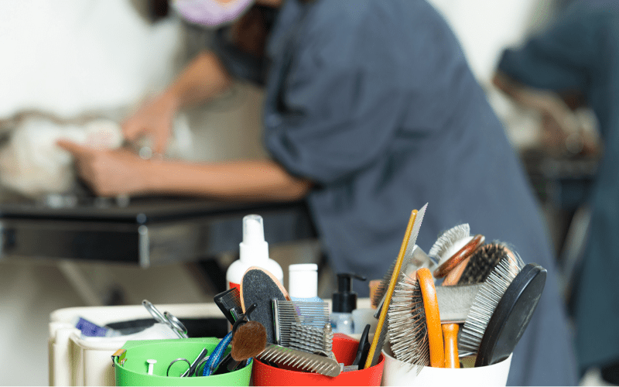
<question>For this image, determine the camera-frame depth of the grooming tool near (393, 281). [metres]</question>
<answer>0.76 metres</answer>
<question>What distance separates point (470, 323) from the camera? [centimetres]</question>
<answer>75 centimetres</answer>
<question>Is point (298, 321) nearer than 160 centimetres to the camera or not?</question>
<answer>yes</answer>
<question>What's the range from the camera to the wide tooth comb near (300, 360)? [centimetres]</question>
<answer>70 centimetres</answer>
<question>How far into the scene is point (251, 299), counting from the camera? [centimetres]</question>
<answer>74 centimetres</answer>
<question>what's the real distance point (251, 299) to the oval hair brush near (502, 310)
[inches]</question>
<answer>9 inches</answer>
